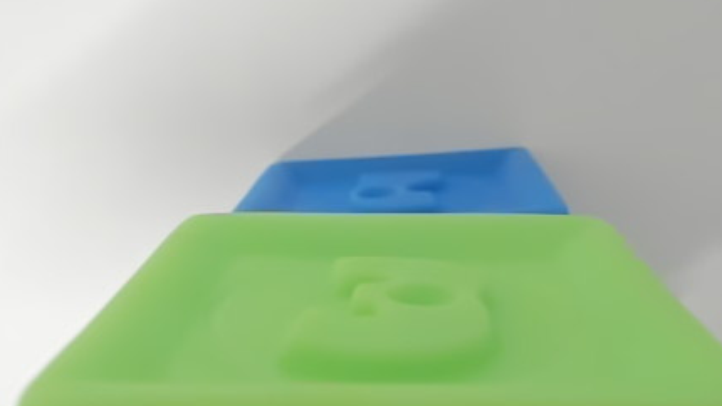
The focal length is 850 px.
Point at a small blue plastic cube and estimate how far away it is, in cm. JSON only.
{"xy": [504, 180], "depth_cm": 15.5}
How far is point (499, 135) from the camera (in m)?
0.172
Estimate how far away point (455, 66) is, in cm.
16.8
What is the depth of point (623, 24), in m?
0.166
